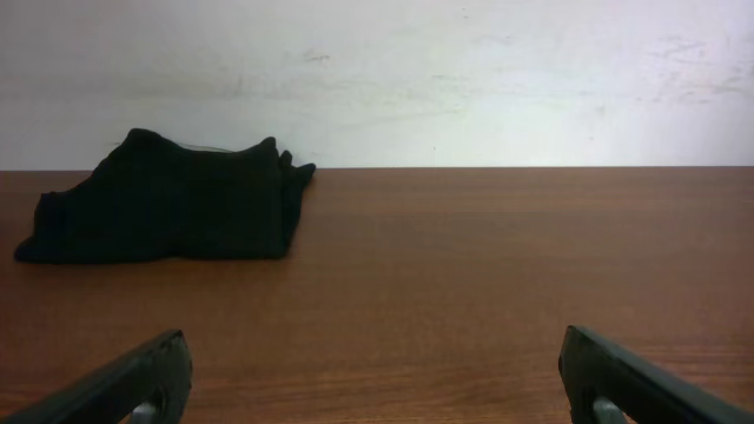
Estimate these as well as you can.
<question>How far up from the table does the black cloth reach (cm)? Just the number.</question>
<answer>5.7</answer>
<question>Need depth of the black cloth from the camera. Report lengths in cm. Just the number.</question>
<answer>45.6</answer>
